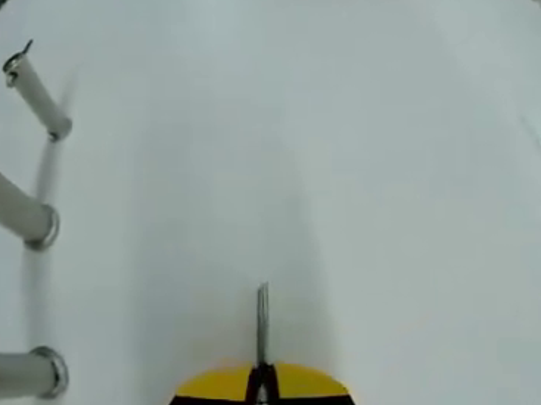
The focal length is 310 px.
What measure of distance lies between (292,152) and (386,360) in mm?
112

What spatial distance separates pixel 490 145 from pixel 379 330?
15.8cm

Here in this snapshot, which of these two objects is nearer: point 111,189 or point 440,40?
point 111,189

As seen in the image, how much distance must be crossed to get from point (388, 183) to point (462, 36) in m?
0.236

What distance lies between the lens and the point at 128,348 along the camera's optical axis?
114mm

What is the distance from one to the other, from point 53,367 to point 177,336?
0.202 ft

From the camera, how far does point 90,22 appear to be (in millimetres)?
215

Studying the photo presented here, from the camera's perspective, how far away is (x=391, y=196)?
15.6 centimetres

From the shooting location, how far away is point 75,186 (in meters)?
0.145

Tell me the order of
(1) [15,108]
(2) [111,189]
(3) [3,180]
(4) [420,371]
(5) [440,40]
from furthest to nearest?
(5) [440,40]
(1) [15,108]
(2) [111,189]
(4) [420,371]
(3) [3,180]

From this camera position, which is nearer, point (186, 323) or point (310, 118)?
point (186, 323)

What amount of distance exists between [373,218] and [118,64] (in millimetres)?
193

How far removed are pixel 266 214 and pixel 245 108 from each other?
2.61 inches

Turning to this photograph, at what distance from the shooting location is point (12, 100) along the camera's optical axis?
6.81 inches

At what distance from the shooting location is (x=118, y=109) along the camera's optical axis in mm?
168

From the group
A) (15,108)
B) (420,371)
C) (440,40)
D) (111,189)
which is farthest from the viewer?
(440,40)

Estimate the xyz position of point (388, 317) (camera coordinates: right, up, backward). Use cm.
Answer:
(5.5, -5.1, -12.9)

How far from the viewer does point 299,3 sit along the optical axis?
233 millimetres

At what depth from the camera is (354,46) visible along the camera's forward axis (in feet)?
0.687

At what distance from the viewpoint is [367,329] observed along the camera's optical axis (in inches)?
4.97

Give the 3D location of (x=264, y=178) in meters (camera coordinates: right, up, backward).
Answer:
(-0.003, 0.012, -0.154)

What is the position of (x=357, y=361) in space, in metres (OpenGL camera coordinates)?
(0.039, -0.068, -0.120)

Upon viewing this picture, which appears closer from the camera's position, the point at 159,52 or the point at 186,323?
the point at 186,323
